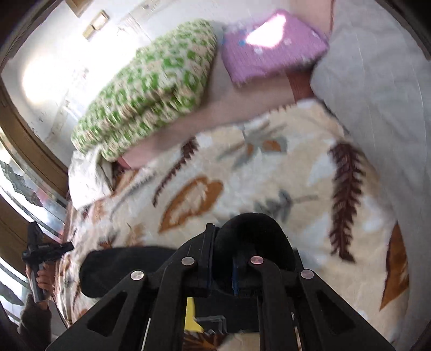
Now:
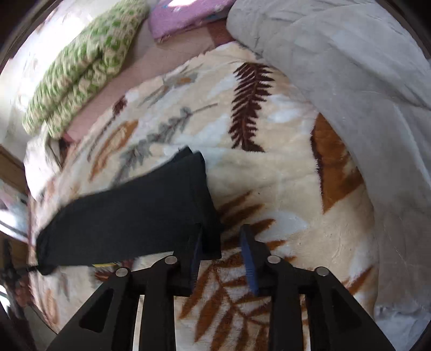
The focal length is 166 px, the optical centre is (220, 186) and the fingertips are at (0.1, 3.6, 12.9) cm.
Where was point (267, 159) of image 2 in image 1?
[356, 270]
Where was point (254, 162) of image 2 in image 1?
[348, 273]
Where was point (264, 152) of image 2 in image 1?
[355, 263]
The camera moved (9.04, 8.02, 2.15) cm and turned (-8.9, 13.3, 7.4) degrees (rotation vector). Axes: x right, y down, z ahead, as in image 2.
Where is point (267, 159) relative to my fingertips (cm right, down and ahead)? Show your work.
Same point in image 1: (356, 270)
Lens distortion: too large to triangulate
Estimated depth ≈ 15.0 cm
Right of the camera ≈ 4.4 cm
Down from the camera ≈ -2.5 cm
From the fingertips = (right, down, depth) − fingertips = (4.4, -2.5, 15.0) − (0.1, 3.6, 12.9) = (4.3, -6.1, 2.1) cm
If I closed now, would that point be between the fingertips? no
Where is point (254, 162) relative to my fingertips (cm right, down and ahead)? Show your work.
Same point in image 1: (348, 273)
Lens distortion: too large to triangulate
Estimated depth ≈ 15.3 cm
Right of the camera ≈ 3.3 cm
Down from the camera ≈ -2.2 cm
From the fingertips = (right, down, depth) − fingertips = (3.3, -2.2, 15.3) − (0.1, 3.6, 12.9) = (3.2, -5.8, 2.4) cm
If I closed now, would that point be between the fingertips? no
